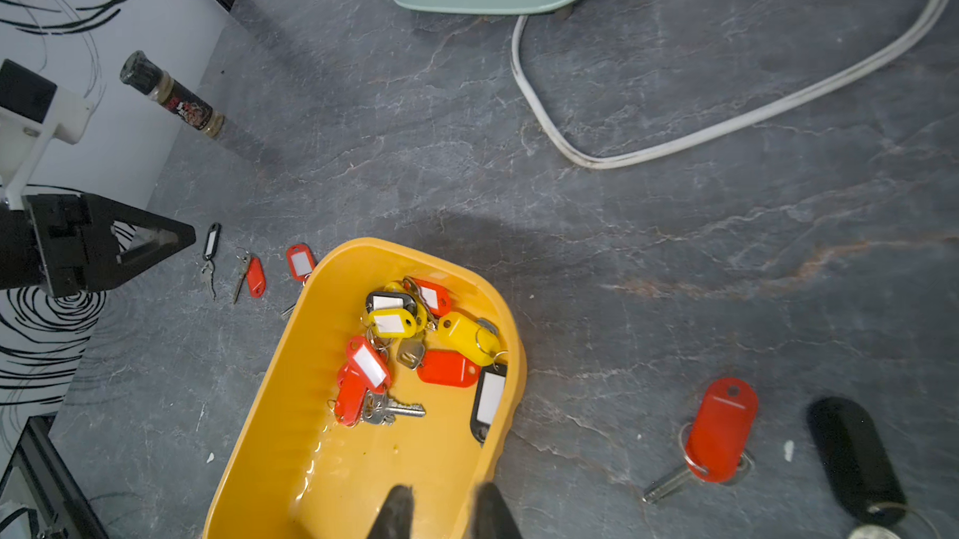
Is the red tag near (723, 425) farther from the left or right edge of the photo?
A: left B: right
-> A
Which horizontal direction in the image must a gripper holding the red tag near (723, 425) go to deliver it to the red-tagged key near (448, 369), left or right?
A: right B: left
-> B
If a person looks straight into the lens, is the round-headed black-tagged key near (850, 446) on their right side relative to the red-tagged key near (448, 369)?
A: no B: yes
-> A
Looking at this photo directly, which side of the picture is the round-headed black-tagged key near (850, 446) on, right or left?
A: left B: right
-> B
If the red-tagged key near (448, 369) were perfectly sharp in this shot, would any blur on the round-headed black-tagged key near (850, 446) come from it being in front of the focus or behind the focus?
A: in front of the focus B: behind the focus
-> A
